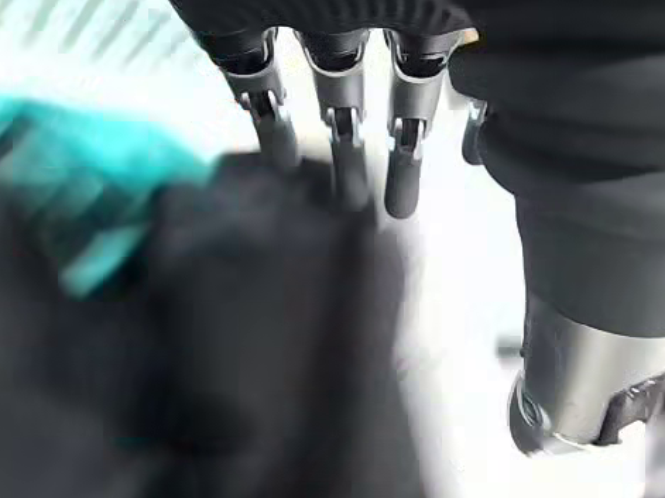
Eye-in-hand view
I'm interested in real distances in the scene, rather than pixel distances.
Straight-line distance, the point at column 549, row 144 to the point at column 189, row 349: 0.15 m.
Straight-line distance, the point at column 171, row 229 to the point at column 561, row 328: 0.17 m.
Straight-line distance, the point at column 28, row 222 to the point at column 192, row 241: 0.06 m.
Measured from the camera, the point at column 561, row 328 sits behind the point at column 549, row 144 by 0.03 m.
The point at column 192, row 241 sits 0.19 m from the camera.
